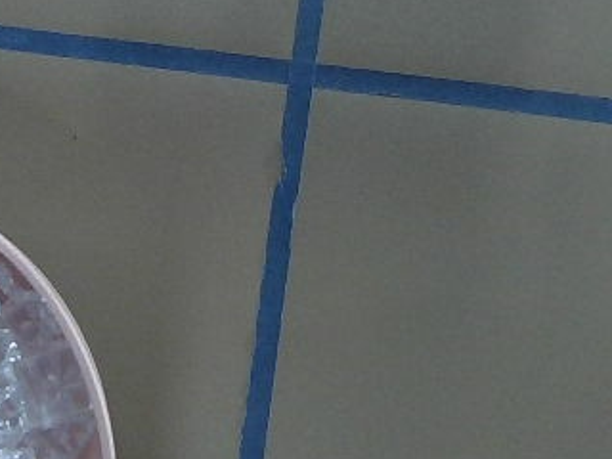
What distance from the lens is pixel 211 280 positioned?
1.192 ft

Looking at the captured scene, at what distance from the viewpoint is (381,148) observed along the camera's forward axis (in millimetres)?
365

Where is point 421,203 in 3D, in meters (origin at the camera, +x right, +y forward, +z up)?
(0.046, 0.367, 0.011)

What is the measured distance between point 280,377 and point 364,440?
0.041m

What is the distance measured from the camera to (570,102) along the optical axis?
0.369 m

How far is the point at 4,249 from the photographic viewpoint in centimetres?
26.3

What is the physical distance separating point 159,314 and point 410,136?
0.125m

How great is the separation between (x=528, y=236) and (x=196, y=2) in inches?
6.47

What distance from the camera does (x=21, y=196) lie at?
1.171 feet

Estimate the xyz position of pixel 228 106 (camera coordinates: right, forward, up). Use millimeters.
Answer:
(-32, 361, 51)

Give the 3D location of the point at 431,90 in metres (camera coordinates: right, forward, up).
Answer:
(0.051, 0.365, 0.057)

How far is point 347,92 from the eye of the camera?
363 millimetres

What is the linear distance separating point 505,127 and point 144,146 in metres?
0.147

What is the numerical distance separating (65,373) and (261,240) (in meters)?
0.100

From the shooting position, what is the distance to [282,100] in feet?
1.187

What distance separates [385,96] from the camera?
14.37 inches

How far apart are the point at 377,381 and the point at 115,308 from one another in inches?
4.31

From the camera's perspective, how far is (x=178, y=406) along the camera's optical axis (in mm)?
365
